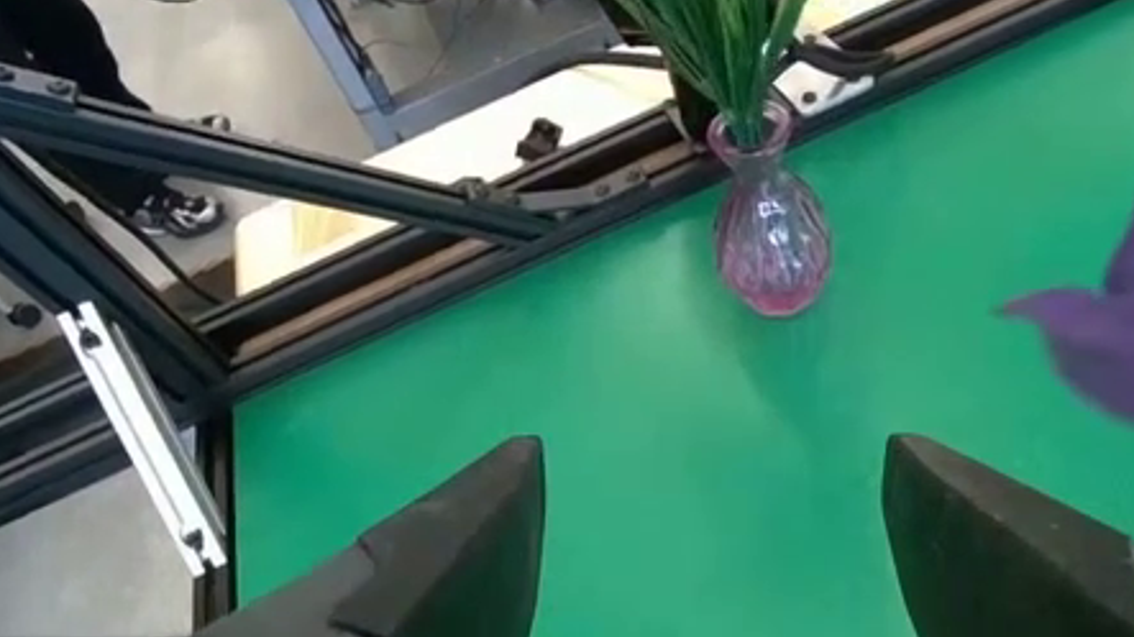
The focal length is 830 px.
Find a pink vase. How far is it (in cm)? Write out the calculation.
Pixel: (774, 239)
Endpoints: (717, 221), (813, 193)
Apparent span = sqrt((813 - 717)**2 + (221 - 193)**2) = 100 px
True span ~ 4.7 cm
Distance from the camera = focal length * true span / apparent span = 830 * 4.7 / 100 = 39.0 cm
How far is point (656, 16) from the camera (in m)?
0.332
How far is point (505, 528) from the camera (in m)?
0.082
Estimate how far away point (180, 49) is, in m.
2.723
